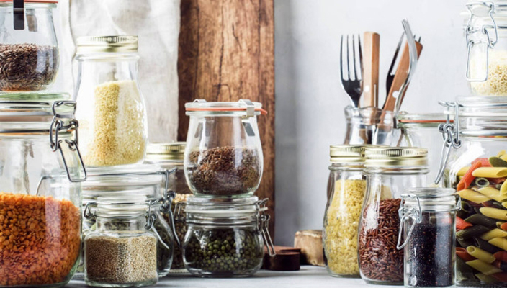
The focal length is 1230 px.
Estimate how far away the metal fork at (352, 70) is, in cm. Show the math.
Edge pixels: (352, 33), (352, 106)
Real span ≈ 9.4 cm
Span in pixels = 106 - 33 = 73 px
Depth = focal length × real span / span in pixels = 1230 × 9.4 / 73 = 158.4 cm
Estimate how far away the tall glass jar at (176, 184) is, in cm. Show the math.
Edge pixels: (164, 142), (180, 272)
Real span ≈ 16.3 cm
Span in pixels = √((180 - 164)² + (272 - 142)²) = 131 px
Depth = focal length × real span / span in pixels = 1230 × 16.3 / 131 = 153.0 cm
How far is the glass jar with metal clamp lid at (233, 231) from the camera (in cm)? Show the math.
Edge pixels: (181, 243), (272, 243)
Real span ≈ 10.8 cm
Span in pixels = 272 - 181 = 91 px
Depth = focal length × real span / span in pixels = 1230 × 10.8 / 91 = 146.0 cm
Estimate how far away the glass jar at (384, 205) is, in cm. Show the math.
Edge pixels: (397, 147), (386, 285)
Real span ≈ 15.5 cm
Span in pixels = √((397 - 386)² + (285 - 147)²) = 138 px
Depth = focal length × real span / span in pixels = 1230 × 15.5 / 138 = 138.2 cm
